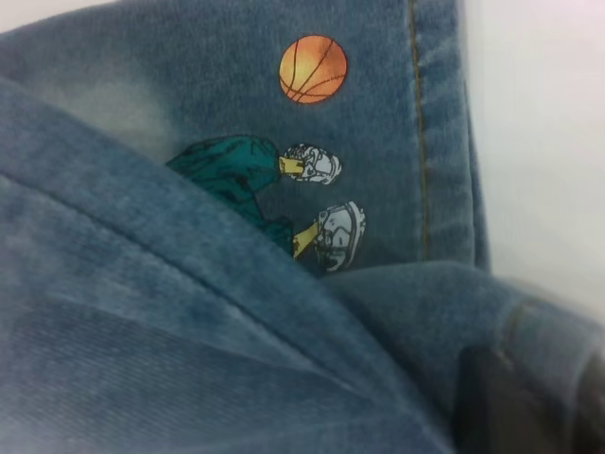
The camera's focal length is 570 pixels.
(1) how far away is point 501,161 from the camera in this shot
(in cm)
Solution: 23.5 cm
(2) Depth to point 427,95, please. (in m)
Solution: 0.235 m
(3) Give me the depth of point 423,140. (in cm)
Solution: 23.3 cm
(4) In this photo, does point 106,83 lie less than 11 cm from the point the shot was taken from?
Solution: Nope
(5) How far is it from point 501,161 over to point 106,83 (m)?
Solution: 0.176 m
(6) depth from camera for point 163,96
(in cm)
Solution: 25.4 cm
